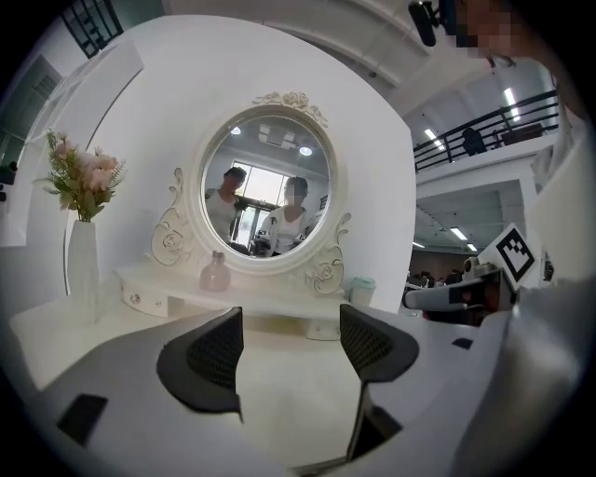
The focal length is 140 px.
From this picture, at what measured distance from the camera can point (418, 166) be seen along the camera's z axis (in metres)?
2.38

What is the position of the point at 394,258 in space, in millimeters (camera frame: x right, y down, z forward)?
(481, 101, 615)

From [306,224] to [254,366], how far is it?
1.378 ft

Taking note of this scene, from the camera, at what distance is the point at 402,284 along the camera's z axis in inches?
25.66

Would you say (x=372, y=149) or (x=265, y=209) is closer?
(x=265, y=209)

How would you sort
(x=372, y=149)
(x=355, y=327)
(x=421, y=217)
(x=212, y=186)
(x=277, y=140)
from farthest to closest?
(x=421, y=217) > (x=372, y=149) > (x=277, y=140) > (x=212, y=186) > (x=355, y=327)

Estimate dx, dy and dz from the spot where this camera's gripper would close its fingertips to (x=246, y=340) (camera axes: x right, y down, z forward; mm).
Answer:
(-134, 198, 180)

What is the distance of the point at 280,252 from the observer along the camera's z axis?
457mm

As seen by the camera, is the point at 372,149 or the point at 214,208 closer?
the point at 214,208

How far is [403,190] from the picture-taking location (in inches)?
25.35

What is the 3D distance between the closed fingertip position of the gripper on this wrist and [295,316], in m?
0.27

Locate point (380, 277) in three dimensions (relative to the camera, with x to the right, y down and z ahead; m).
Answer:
(0.383, 0.180, 0.583)

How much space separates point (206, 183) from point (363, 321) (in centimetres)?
51.7

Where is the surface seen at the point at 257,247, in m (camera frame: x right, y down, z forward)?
(-0.130, 0.029, 0.445)

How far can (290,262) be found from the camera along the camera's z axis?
437mm

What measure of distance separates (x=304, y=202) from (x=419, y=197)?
303.9cm

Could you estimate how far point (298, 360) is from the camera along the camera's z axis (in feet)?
0.87

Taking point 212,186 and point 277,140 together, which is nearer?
point 212,186

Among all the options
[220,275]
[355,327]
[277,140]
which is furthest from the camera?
[277,140]

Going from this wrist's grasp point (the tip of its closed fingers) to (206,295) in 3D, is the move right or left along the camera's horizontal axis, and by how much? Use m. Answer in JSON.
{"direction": "left", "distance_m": 0.233}

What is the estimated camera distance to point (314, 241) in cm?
45.4

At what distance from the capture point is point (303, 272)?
1.491ft

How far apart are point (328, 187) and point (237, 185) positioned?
319 mm

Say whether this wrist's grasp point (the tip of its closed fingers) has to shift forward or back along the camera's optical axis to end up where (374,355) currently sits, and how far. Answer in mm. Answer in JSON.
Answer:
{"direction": "back", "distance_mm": 59}

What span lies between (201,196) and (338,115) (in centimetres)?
65.9

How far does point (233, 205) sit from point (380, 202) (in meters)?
0.61

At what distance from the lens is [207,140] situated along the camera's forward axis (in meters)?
0.35
